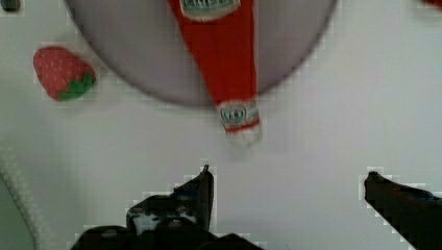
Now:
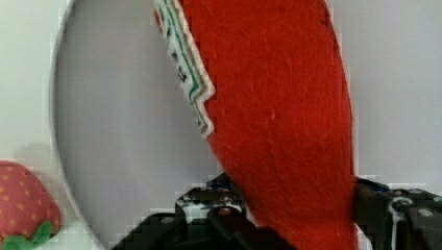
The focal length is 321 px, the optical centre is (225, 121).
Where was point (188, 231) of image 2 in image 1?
on the gripper
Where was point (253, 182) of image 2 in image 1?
moved
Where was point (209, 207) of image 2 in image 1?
on the gripper
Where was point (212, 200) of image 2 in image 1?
on the gripper
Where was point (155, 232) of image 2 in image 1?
on the gripper
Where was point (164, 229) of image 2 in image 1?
on the gripper
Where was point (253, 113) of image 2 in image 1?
out of view
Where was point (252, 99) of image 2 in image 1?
out of view
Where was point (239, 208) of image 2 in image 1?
on the gripper
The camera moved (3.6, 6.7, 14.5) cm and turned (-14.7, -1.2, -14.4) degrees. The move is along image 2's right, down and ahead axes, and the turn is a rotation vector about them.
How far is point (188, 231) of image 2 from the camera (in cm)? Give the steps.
In image 1: it moves with the camera, so can't triangulate
Depth ≈ 10.5 cm
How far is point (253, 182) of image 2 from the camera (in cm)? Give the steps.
In image 1: it moved, so can't triangulate
Depth ≈ 13.1 cm
